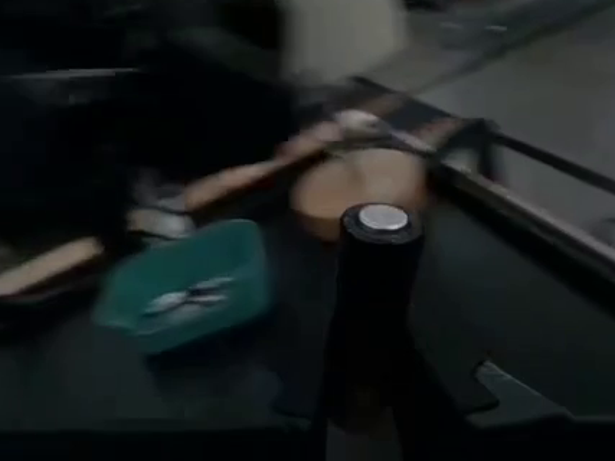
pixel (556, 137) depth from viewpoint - 208.0 cm
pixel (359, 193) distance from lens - 50.3 cm
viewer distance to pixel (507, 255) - 41.2 cm
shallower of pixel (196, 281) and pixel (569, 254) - pixel (569, 254)
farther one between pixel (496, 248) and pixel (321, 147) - pixel (321, 147)
